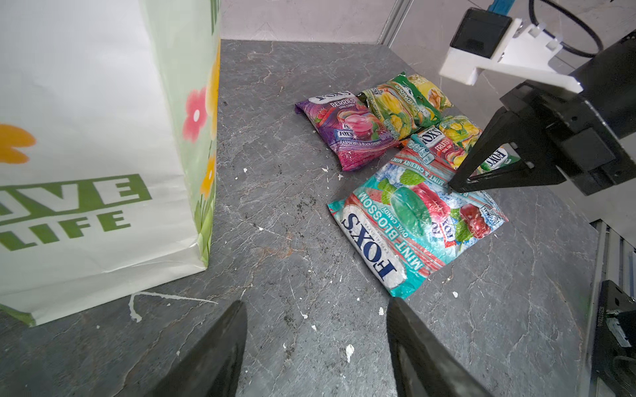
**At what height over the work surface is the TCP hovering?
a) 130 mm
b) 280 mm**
a

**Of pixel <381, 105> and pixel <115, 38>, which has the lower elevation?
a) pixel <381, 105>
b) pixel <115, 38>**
a

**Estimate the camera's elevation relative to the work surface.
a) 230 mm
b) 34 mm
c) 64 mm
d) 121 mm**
a

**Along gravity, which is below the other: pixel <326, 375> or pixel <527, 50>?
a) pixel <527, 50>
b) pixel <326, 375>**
b

